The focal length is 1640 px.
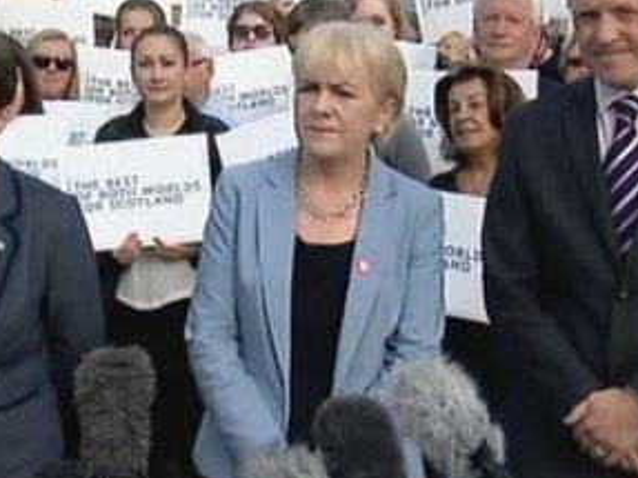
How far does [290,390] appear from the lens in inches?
164

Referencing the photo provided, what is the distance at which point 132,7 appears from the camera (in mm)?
8250

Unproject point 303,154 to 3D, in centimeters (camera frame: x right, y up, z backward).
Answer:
(-4, 22, -424)

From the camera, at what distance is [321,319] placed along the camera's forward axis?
4143 mm

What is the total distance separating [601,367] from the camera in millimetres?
3966

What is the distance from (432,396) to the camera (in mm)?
3202

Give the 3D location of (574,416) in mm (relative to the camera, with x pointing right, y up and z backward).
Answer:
(608, -423, -3927)

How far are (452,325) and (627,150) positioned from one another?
78.2 inches

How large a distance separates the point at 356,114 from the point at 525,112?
16.7 inches

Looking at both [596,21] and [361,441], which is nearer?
[361,441]

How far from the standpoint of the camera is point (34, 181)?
14.0 feet

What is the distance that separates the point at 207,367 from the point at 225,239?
33 cm

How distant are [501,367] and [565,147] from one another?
3.66 feet

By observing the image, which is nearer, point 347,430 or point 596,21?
point 347,430

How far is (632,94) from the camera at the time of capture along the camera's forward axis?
396 cm

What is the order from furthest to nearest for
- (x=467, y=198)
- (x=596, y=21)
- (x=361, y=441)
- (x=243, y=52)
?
(x=243, y=52) > (x=467, y=198) > (x=596, y=21) > (x=361, y=441)

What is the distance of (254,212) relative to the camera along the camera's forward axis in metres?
4.18

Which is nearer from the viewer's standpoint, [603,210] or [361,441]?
[361,441]

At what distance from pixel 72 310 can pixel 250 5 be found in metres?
4.42

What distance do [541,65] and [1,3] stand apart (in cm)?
326

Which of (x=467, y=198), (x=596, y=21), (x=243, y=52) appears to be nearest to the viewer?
(x=596, y=21)

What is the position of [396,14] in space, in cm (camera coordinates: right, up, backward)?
(38, 110, -803)

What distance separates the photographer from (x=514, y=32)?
6754 mm
